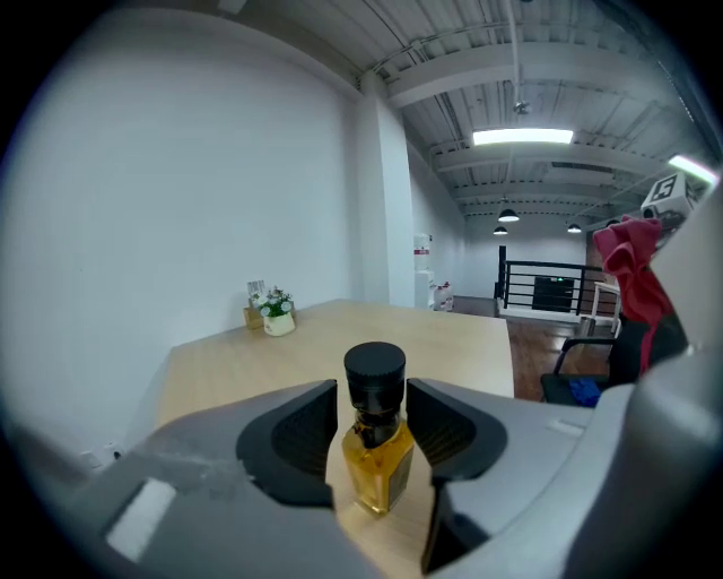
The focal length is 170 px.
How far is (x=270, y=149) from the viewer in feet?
2.385

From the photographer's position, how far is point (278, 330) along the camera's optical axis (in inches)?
24.45

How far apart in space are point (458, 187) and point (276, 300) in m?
5.061

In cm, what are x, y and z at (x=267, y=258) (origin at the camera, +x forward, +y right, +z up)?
(83.2, -52.3, 18.2)

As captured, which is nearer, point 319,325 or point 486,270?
point 319,325

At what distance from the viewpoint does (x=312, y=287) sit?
107.8 cm

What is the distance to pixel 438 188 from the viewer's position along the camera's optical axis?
3.160 meters

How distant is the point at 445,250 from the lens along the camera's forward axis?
11.504 ft

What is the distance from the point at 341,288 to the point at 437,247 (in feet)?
8.461

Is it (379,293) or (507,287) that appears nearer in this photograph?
(379,293)

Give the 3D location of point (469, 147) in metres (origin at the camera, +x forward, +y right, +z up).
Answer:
(2.142, 1.813, 2.513)

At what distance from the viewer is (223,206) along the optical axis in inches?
24.25

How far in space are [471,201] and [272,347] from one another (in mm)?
5970

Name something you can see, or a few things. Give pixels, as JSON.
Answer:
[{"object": "bottle", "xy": [375, 454]}]

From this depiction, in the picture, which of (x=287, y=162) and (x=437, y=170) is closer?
(x=287, y=162)

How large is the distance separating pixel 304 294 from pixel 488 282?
18.100 feet

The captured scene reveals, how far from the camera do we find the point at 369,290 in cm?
146.6

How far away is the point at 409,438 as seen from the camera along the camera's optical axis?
102mm
